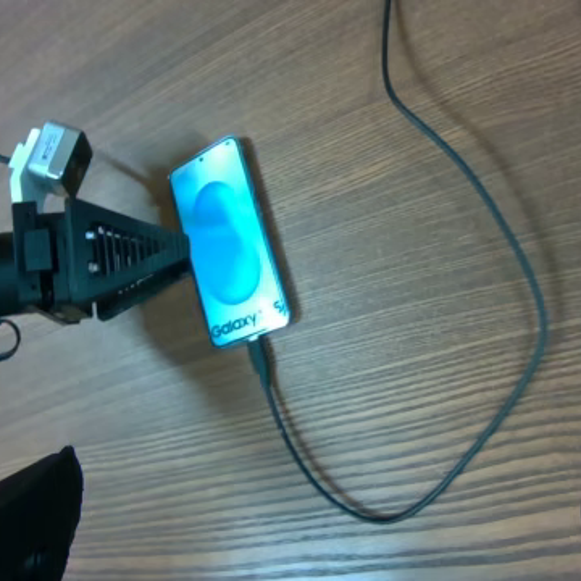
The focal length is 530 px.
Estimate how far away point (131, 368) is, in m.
0.426
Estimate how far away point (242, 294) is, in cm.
37.4
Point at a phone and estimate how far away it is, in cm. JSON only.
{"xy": [213, 188], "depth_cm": 38.9}
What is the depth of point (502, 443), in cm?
30.7
